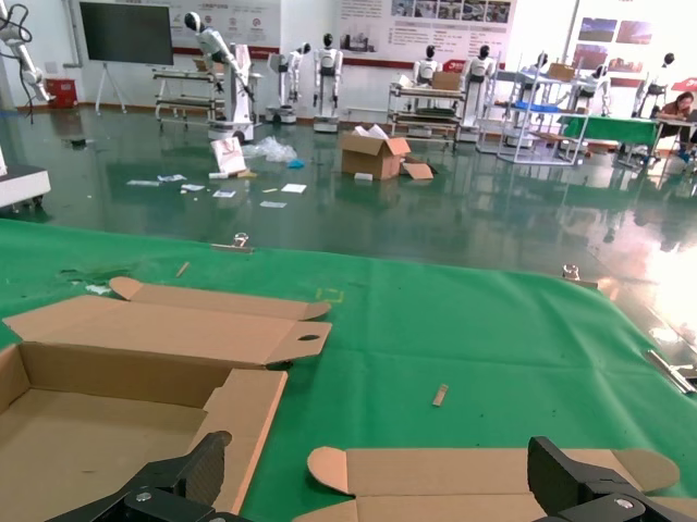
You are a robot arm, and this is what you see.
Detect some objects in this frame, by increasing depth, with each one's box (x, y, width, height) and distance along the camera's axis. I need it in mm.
- open cardboard box: [295, 447, 400, 75]; 340 mm
- open cardboard box: [0, 278, 331, 244]; 404 mm
- metal binder clip: [211, 233, 43, 20]; 780 mm
- humanoid robot: [0, 0, 52, 208]; 2616 mm
- small cardboard scrap: [211, 137, 35, 37]; 3891 mm
- clear plastic bag: [242, 137, 55, 25]; 4806 mm
- humanoid robot: [557, 65, 53, 51]; 4810 mm
- humanoid robot: [632, 52, 43, 65]; 4830 mm
- humanoid robot: [185, 12, 69, 130]; 4946 mm
- humanoid robot: [461, 45, 33, 97]; 5137 mm
- humanoid robot: [314, 34, 29, 99]; 5630 mm
- black display screen: [81, 2, 92, 63]; 5658 mm
- red box: [46, 79, 31, 30]; 5752 mm
- humanoid robot: [266, 42, 45, 82]; 5778 mm

